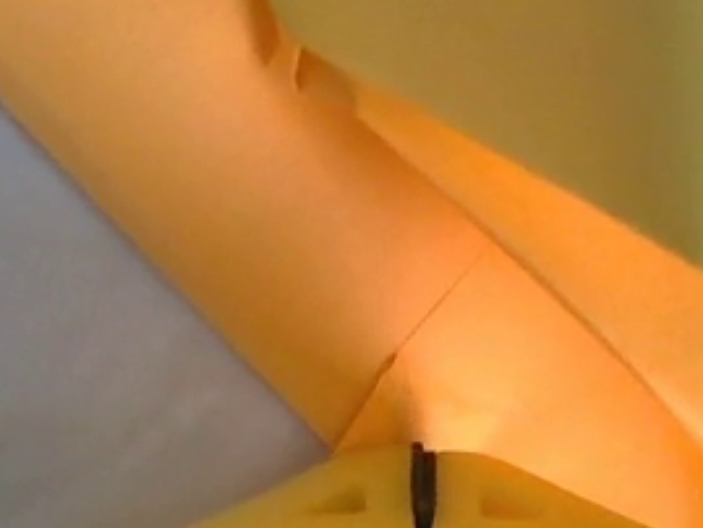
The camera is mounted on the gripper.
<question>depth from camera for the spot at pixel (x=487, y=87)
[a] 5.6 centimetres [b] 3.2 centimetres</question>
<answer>a</answer>
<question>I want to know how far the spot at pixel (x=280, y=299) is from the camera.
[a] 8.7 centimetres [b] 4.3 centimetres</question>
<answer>a</answer>
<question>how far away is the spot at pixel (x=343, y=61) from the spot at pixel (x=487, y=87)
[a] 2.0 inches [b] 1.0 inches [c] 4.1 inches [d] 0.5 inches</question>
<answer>d</answer>
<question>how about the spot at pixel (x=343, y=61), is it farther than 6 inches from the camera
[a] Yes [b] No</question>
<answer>b</answer>
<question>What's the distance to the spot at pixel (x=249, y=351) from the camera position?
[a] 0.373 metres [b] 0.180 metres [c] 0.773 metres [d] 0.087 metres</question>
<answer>d</answer>
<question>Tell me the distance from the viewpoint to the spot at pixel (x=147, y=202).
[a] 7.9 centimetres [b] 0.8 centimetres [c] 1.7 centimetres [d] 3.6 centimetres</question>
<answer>a</answer>
